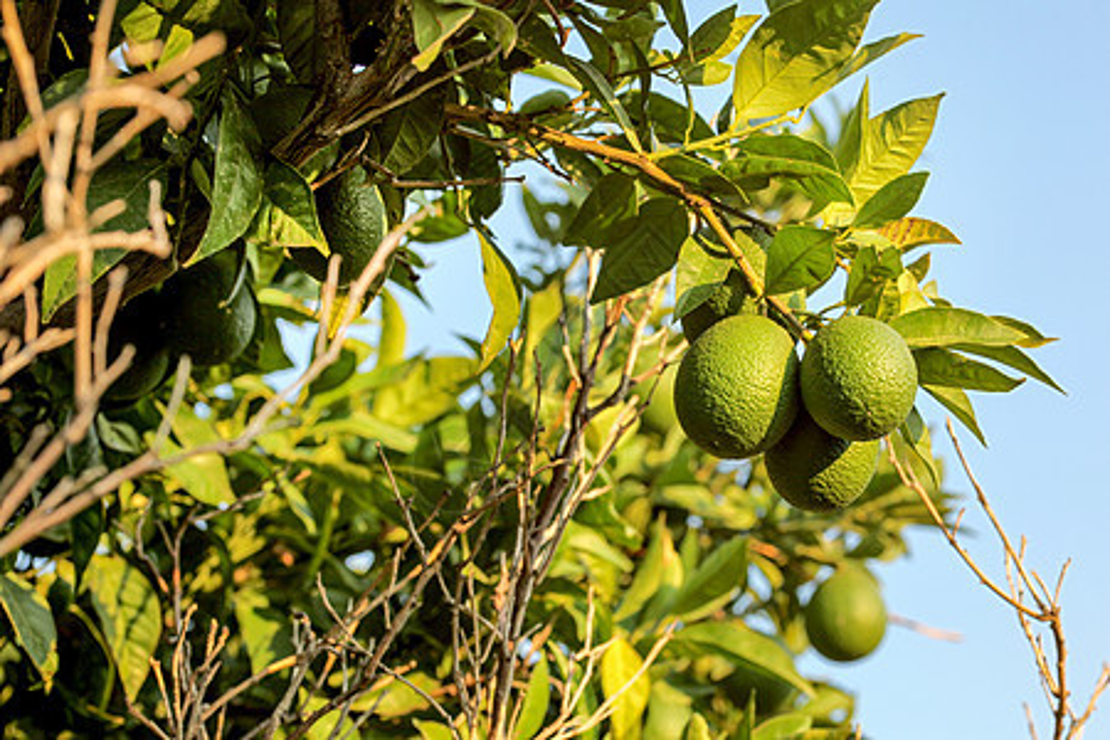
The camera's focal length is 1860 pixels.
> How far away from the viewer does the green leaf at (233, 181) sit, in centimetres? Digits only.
90.3
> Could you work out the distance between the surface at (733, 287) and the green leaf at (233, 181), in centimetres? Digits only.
29.1
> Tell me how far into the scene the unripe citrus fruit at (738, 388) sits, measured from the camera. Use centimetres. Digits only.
97.1
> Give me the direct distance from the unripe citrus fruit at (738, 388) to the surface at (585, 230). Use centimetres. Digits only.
13.9
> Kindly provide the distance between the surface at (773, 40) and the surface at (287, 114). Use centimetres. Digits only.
26.3
